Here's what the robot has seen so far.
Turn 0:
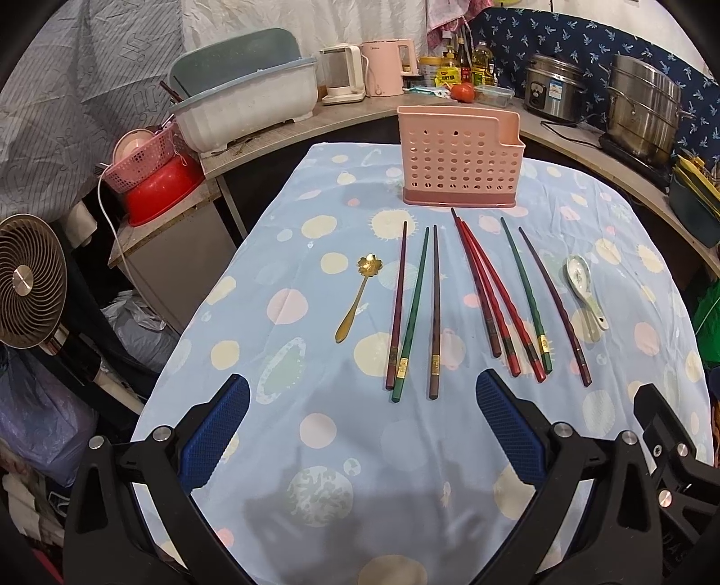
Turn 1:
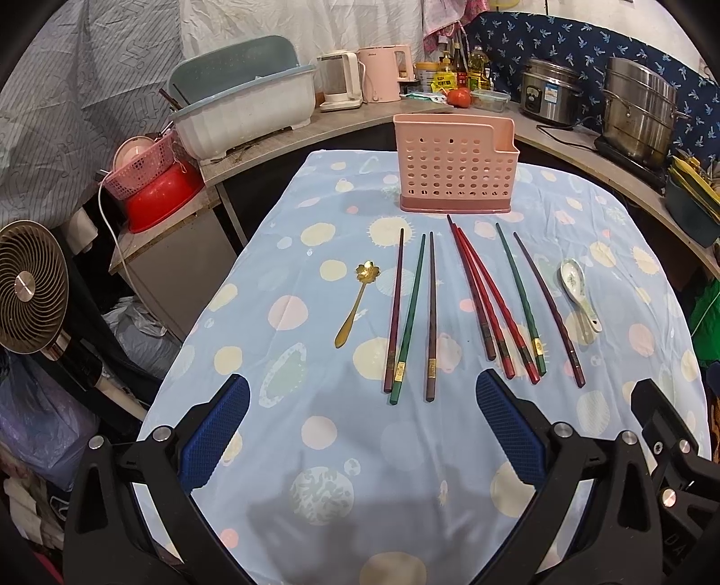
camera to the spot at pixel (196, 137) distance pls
52.2 cm.
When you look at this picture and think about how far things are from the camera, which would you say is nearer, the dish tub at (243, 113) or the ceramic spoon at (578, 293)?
The ceramic spoon.
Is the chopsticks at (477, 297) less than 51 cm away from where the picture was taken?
Yep.
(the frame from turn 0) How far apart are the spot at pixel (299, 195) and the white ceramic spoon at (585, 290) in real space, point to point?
46.5 cm.
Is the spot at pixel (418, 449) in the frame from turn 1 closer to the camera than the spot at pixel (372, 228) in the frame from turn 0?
Yep.
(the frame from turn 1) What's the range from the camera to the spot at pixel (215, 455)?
7.3 cm.
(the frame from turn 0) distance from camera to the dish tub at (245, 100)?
52.4 cm.
